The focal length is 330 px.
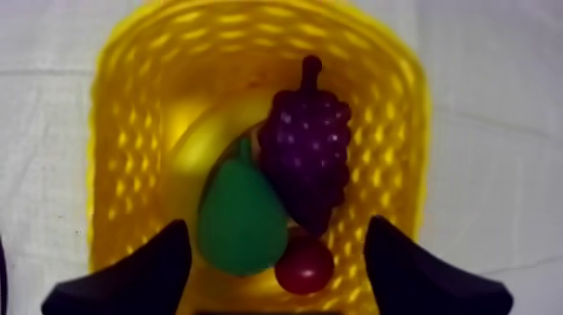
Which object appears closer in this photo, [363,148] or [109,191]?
[109,191]

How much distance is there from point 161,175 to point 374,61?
15.7 centimetres

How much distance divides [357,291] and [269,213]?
0.087 metres

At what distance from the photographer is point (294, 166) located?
207mm

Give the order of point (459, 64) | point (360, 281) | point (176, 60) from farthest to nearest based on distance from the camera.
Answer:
point (459, 64), point (360, 281), point (176, 60)

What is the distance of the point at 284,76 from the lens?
9.42 inches

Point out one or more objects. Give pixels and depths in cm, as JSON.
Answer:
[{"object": "small red fruit", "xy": [303, 266], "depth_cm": 22.2}, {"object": "plastic toy pear", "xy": [241, 222], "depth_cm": 19.4}, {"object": "yellow basket", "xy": [125, 124], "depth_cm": 16.0}]

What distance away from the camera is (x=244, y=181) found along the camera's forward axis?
205 mm

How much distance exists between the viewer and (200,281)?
23.3 cm

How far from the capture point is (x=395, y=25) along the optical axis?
273 mm

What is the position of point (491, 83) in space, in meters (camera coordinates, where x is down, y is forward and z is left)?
(-0.081, 0.297, -0.229)

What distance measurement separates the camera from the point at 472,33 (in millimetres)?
290

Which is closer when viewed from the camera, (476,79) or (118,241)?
(118,241)

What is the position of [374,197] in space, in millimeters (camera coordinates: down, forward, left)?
(28, 220, -64)

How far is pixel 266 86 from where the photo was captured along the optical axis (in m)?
0.233

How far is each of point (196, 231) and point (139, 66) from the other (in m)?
0.111

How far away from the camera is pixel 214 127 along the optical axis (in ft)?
0.704

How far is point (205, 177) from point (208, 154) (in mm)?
15
